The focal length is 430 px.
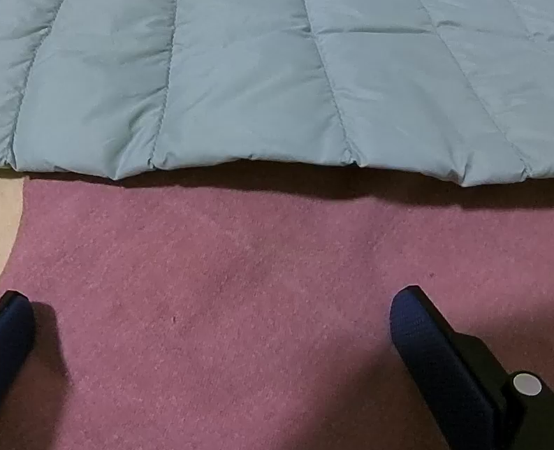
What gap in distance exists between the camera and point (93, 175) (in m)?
0.123

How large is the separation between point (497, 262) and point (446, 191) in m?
0.028

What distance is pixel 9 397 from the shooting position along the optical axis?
0.089m

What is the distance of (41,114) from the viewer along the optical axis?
126mm

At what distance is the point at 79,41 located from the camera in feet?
0.469

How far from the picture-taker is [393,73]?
0.445 feet

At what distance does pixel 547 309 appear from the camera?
11.1 cm

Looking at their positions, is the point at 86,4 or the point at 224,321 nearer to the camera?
the point at 224,321

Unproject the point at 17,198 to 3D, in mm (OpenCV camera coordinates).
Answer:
(-83, -7, 121)

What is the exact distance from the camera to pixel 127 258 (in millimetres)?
113

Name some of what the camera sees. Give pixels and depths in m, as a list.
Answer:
- pink bedspread (213, 354): 0.102 m

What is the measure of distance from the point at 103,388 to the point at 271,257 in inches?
2.20

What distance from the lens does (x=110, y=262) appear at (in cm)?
11.2

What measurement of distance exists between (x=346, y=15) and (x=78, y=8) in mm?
114

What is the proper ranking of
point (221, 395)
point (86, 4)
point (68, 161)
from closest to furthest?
1. point (221, 395)
2. point (68, 161)
3. point (86, 4)

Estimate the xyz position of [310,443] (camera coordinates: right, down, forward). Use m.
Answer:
(0.009, 0.051, 0.092)

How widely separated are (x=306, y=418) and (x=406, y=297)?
0.124ft

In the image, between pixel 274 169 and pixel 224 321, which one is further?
pixel 274 169
